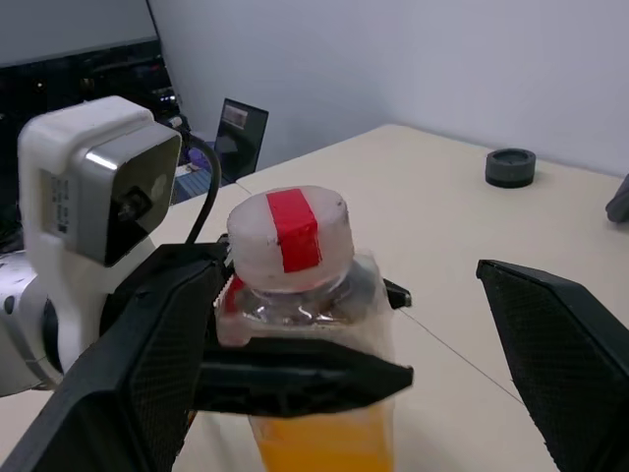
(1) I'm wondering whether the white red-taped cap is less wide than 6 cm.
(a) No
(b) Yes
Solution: b
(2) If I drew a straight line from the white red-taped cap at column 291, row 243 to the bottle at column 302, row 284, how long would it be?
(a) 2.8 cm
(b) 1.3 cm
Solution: b
